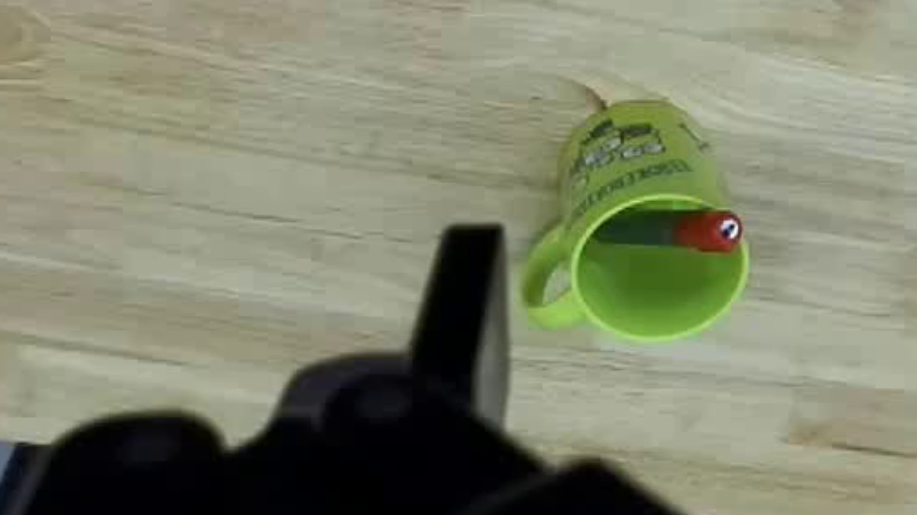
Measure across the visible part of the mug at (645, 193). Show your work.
True size ≈ 12.1 cm
Endpoints: (626, 336), (658, 102)
Size in the image = sqrt((658 - 626)^2 + (336 - 102)^2) = 236 px
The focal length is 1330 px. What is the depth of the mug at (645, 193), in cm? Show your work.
Depth = focal length * true size / size in the image = 1330 * 12.1 / 236 = 68.2 cm
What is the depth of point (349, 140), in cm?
69.1
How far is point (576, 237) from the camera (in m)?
0.625
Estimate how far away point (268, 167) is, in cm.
69.5
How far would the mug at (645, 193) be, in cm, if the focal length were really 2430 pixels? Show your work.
Depth = focal length * true size / size in the image = 2430 * 12.1 / 236 = 124.6 cm
